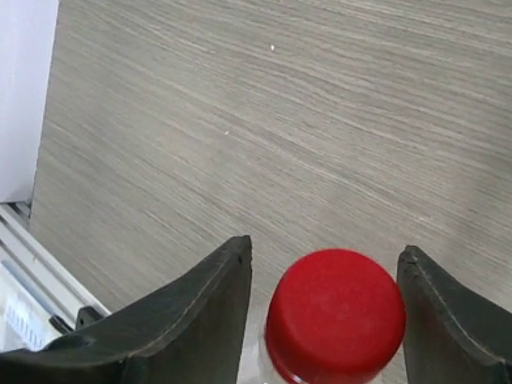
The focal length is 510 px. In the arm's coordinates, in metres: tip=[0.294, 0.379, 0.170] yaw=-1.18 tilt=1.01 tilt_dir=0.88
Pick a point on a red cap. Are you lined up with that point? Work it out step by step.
Red cap: at (336, 318)
Going straight down, the gripper lands at: (494, 220)
Error right in the picture: about 0.024 m (measured parallel to the ground, though from here the point appears left of the landing spot)
Error up in the picture: about -0.010 m
Picture right, in the arm's axes = (cos(yaw), sin(yaw)) = (cos(-1.18), sin(-1.18)) = (0.381, -0.925)
Picture up, in the arm's axes = (-sin(yaw), cos(yaw)) = (0.925, 0.381)
Move = error right * picture right + error up * picture up = 0.024 * (0.381, -0.925) + (-0.010) * (0.925, 0.381) = (0.000, -0.026) m
Target = tip + move = (0.294, 0.379) + (0.000, -0.026) = (0.294, 0.353) m
Distance to move = sqrt(0.000^2 + (-0.026)^2) = 0.026 m
Lined up (within 0.02 m)? 0.026 >= 0.02, so no
